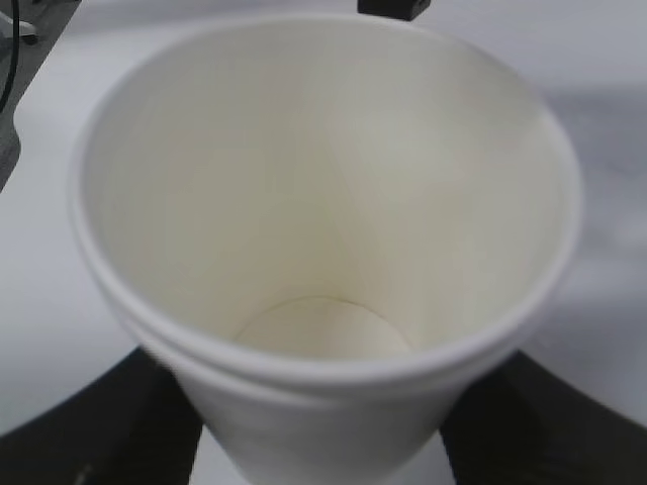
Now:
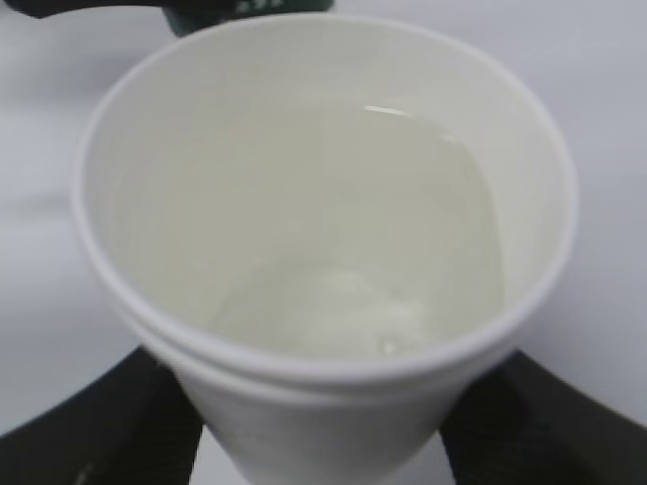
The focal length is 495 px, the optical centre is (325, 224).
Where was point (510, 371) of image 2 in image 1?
on the gripper
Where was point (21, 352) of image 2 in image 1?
hidden
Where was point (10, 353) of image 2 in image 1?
hidden
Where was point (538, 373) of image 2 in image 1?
on the gripper
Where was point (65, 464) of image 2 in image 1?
on the gripper
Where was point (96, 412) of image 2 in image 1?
on the gripper
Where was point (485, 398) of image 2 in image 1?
on the gripper
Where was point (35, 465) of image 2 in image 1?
on the gripper
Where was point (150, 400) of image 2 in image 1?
on the gripper
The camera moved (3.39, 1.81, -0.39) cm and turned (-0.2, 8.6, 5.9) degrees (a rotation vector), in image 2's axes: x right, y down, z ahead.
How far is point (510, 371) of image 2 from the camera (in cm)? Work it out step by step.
Same point in image 1: it moves with the camera, so can't triangulate
Depth: about 8.4 cm
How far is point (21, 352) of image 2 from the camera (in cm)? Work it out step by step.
Same point in image 1: hidden, so can't triangulate
Depth: about 20.5 cm
